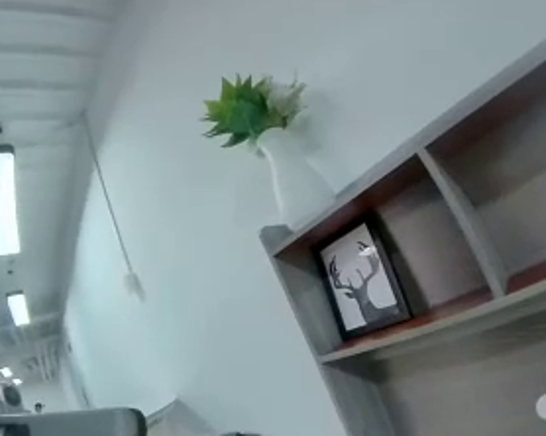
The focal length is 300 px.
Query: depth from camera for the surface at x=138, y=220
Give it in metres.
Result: ~1.278 metres.
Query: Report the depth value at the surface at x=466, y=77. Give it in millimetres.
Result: ~439 millimetres.
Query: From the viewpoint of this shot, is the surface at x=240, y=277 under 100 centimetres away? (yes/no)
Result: Yes.
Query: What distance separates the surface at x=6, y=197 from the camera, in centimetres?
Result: ~153.1 centimetres.
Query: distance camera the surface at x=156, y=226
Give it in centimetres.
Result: ~116.2 centimetres.
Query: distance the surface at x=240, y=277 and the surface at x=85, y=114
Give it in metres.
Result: ~1.774 metres.
